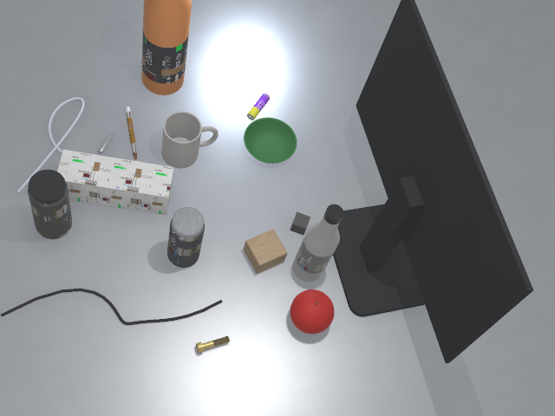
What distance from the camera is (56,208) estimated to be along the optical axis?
140.9cm

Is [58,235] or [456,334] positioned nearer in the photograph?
[456,334]

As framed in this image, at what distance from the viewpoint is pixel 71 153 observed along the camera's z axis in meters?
1.517

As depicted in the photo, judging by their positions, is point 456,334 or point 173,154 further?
point 173,154

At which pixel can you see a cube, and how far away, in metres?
(300,224), 1.578 metres

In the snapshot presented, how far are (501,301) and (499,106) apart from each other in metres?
0.789

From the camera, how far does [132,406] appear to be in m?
1.394

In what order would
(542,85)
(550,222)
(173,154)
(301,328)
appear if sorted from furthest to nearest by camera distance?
1. (542,85)
2. (550,222)
3. (173,154)
4. (301,328)

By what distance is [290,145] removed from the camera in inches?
66.02

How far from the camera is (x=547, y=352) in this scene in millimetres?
1569

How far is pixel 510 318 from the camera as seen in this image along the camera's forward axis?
5.215 ft

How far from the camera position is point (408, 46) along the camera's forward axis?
1318 millimetres

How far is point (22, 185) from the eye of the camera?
5.070 feet

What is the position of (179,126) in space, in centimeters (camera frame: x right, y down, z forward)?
(-19.4, -16.0, 161.9)

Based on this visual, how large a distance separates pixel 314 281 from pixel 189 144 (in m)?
0.351

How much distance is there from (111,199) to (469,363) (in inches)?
28.95

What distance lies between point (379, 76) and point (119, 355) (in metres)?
0.669

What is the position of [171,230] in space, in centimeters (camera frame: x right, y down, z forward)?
(-18.4, 4.0, 142.6)

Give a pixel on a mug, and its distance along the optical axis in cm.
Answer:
[184, 132], 163.5 cm
